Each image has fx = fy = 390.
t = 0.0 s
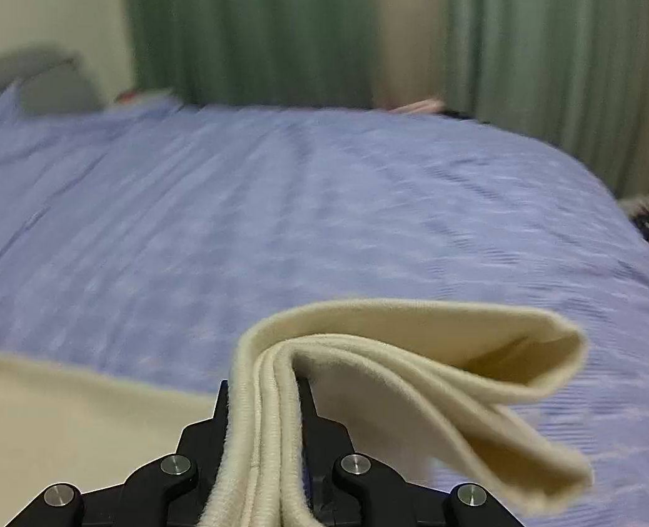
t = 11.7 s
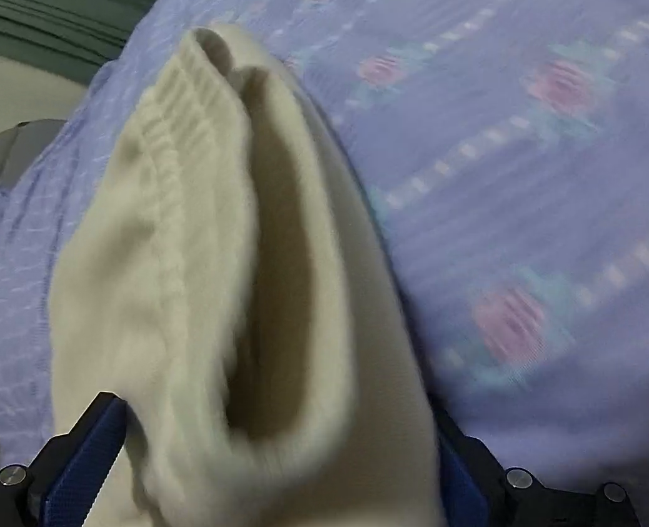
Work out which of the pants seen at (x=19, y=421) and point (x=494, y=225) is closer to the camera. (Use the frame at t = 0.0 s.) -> the pants seen at (x=19, y=421)
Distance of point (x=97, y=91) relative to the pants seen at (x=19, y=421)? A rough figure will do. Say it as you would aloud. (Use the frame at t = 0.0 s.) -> one hundred fifty-three centimetres
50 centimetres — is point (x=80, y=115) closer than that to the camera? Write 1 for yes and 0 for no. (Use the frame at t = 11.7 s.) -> 0
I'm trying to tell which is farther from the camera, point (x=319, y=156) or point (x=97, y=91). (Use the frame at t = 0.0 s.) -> point (x=97, y=91)
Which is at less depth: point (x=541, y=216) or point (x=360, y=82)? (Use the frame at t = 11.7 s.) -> point (x=541, y=216)
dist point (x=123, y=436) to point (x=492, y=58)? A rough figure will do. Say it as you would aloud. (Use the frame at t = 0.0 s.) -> two hundred six centimetres
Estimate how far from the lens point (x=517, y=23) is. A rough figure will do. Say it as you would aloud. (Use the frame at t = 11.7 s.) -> eight centimetres
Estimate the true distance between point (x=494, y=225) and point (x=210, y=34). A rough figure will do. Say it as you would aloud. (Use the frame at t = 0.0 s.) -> one hundred eighty-four centimetres
